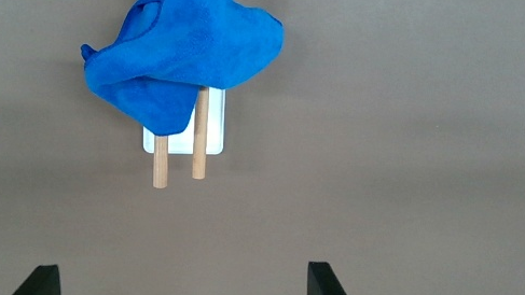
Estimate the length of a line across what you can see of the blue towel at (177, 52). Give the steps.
Real span: about 15.5 cm
Edge pixels: (116, 107), (235, 2)
Span in pixels = sqrt((235 - 116)^2 + (107 - 2)^2) = 159 px
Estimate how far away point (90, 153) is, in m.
0.562
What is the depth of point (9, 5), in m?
0.522
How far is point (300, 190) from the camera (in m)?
0.585
